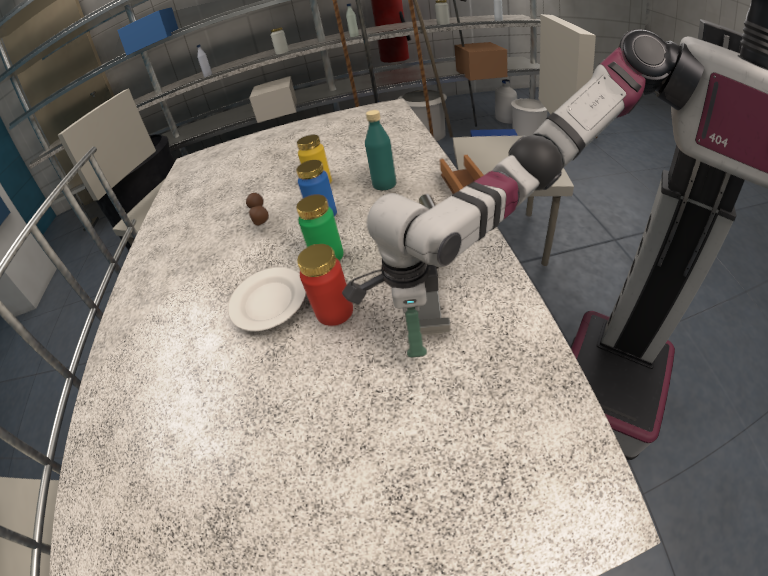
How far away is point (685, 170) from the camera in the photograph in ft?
2.153

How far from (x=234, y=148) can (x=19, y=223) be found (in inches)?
95.43

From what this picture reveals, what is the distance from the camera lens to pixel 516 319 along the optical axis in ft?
2.233

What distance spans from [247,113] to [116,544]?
9.421 ft

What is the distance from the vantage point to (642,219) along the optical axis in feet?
6.317

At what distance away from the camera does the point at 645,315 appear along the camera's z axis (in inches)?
38.38

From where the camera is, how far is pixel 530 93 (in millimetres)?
2916

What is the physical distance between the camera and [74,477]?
540mm

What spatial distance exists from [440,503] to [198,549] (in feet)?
1.252

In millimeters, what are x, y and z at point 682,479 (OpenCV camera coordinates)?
(1075, 690, 980)

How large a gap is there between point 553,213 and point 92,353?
5.641 ft

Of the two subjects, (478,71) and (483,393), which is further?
(478,71)

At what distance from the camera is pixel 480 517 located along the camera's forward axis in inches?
18.03

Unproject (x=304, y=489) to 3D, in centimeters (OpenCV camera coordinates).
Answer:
(-11.9, 30.3, 51.9)

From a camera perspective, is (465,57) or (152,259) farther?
(465,57)

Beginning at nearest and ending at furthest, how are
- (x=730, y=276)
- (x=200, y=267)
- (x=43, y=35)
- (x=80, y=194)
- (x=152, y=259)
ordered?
(x=200, y=267) < (x=152, y=259) < (x=730, y=276) < (x=43, y=35) < (x=80, y=194)

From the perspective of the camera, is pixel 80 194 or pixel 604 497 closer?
pixel 604 497

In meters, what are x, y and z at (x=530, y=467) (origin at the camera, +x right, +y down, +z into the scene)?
(0.213, 0.261, 0.495)

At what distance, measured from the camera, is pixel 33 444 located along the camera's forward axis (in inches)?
54.78

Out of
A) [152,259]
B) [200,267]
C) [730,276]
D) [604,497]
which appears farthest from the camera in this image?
[730,276]

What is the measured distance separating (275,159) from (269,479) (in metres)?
1.084

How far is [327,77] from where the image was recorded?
2575mm

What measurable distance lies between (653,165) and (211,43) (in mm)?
3789
